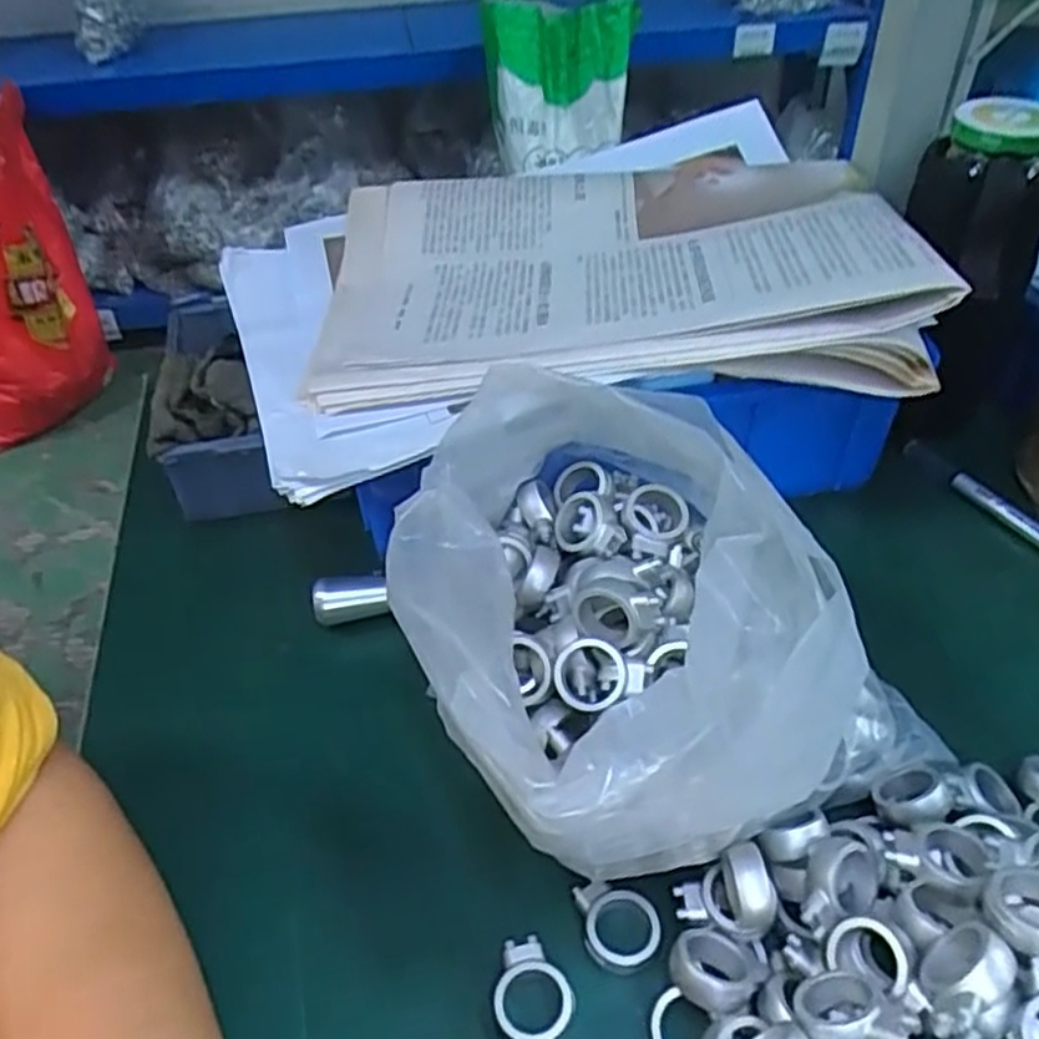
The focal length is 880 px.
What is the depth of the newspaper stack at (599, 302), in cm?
43.6
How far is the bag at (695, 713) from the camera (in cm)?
33.5
